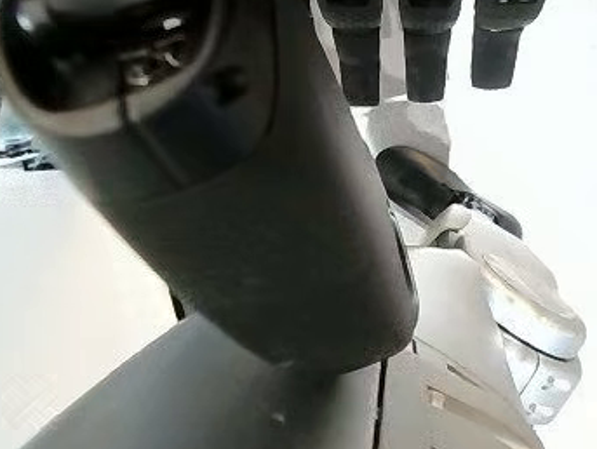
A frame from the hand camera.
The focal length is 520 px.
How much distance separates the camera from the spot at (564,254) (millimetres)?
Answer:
584 millimetres
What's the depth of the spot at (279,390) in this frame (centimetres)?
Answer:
9.7 centimetres
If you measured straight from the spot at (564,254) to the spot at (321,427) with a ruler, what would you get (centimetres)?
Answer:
57.6 centimetres
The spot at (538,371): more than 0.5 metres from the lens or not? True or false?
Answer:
False
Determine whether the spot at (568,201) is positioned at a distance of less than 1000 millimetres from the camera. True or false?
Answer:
True
